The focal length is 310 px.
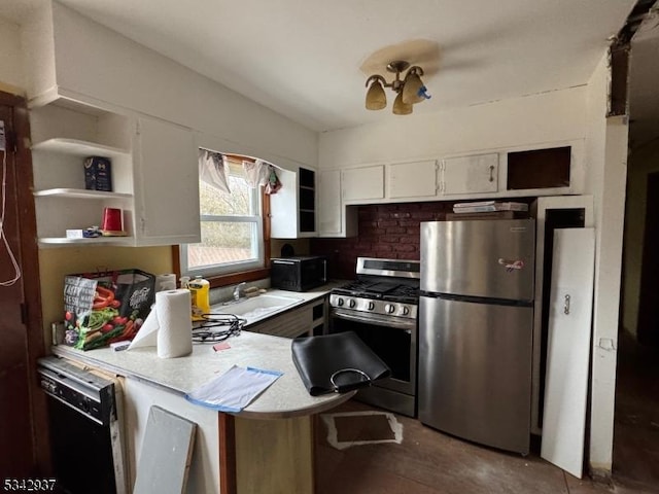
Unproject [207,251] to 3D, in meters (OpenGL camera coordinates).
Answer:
(-0.95, -0.04, -2.45)

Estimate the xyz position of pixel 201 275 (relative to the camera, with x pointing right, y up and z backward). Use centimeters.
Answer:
(-96, -21, -236)

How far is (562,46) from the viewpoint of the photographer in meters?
1.69

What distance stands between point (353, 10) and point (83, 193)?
4.84 feet

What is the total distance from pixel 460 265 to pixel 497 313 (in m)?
0.38

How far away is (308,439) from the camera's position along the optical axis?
1.47 m

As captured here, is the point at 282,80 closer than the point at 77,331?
No

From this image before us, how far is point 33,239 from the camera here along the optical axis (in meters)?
1.50

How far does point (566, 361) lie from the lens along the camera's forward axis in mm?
1911

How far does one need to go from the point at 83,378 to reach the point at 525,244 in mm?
2404

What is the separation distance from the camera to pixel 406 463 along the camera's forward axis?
6.43 ft

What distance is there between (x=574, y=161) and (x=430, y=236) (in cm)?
111

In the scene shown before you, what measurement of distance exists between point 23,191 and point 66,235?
0.25m

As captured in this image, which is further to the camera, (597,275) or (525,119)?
(525,119)

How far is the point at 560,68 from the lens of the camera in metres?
1.92

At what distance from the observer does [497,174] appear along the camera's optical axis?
2.42 metres

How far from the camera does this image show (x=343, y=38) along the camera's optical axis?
1.61m

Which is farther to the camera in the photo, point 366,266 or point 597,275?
point 366,266

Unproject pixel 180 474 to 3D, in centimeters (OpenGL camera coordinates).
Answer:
(-53, -81, -112)

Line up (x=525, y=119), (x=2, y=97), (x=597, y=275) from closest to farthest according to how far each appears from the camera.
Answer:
1. (x=2, y=97)
2. (x=597, y=275)
3. (x=525, y=119)

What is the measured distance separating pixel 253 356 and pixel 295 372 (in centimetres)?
26

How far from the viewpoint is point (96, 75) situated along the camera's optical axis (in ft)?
4.83

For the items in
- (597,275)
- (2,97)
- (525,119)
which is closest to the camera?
(2,97)
